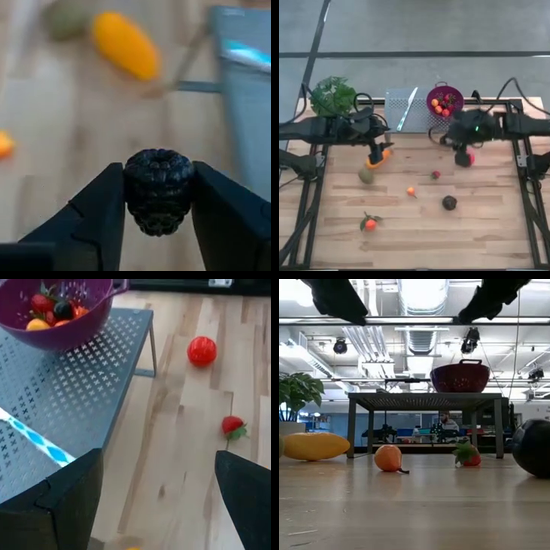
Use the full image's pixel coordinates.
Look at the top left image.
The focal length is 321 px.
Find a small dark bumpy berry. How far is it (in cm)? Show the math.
Position in the image: (157, 190)
Endpoints: (159, 149), (159, 236)
Apparent size = 236 − 149 = 87 px
Physical size ≈ 2.7 cm
Depth = focal length × physical size ÷ apparent size = 321 × 2.7 ÷ 87 = 10.0 cm
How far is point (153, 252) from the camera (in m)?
0.331
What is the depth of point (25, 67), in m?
0.414
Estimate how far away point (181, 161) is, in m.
0.097
